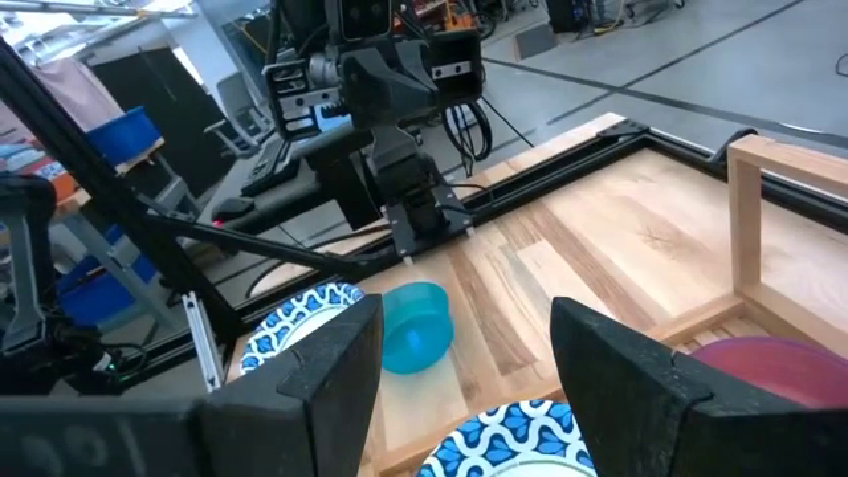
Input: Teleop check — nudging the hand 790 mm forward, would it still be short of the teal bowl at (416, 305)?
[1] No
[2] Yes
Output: 1
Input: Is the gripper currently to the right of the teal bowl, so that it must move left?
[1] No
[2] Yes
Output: 2
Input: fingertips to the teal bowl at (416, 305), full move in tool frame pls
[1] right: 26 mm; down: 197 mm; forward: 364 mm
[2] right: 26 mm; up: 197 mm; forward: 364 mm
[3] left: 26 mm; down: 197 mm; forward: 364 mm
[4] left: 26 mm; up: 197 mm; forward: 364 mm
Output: 3
